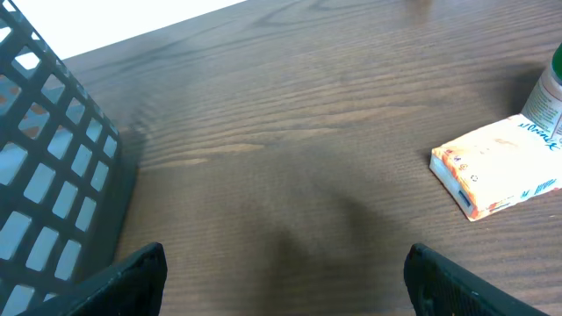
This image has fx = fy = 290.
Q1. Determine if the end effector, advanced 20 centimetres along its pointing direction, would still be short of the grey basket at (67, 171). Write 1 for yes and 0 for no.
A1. 0

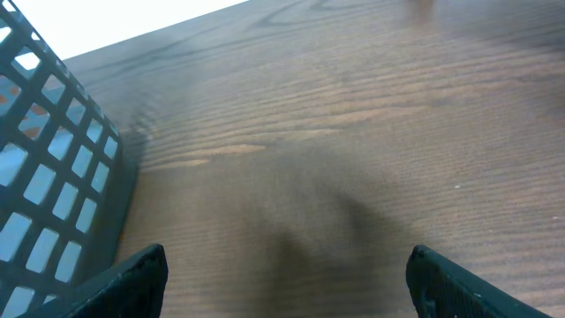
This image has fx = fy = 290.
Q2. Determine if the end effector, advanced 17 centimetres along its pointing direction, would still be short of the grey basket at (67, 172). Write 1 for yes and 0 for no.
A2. 0

